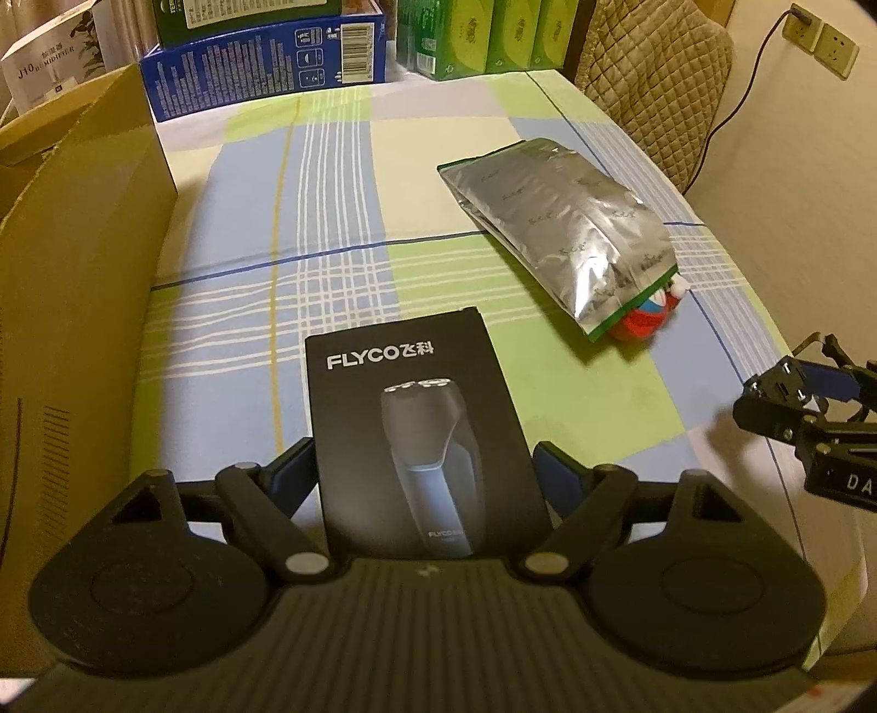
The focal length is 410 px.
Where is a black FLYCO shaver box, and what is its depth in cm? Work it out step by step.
Pixel: (425, 456)
Edge pixels: (317, 462), (519, 426)
Size in the image = √((519 - 317)² + (462 - 426)²) = 205 px
Actual size ≈ 7.0 cm
Depth = focal length × actual size / size in the image = 410 × 7.0 / 205 = 14.0 cm
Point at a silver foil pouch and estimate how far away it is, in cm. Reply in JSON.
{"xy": [589, 241], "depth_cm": 20.8}
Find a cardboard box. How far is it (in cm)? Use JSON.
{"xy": [321, 53], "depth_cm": 34.8}
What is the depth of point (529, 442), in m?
0.200
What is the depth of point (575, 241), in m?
0.211
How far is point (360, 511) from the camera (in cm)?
12.4
